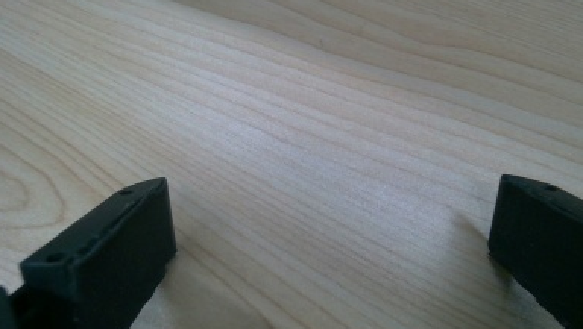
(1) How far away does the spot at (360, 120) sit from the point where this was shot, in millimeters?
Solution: It's roughly 116 millimeters from the lens.
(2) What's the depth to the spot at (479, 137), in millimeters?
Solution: 112 millimeters or so.
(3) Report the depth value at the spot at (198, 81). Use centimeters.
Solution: 12.7 centimeters, roughly.
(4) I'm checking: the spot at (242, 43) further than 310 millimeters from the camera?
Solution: No.
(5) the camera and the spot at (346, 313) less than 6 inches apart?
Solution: Yes.
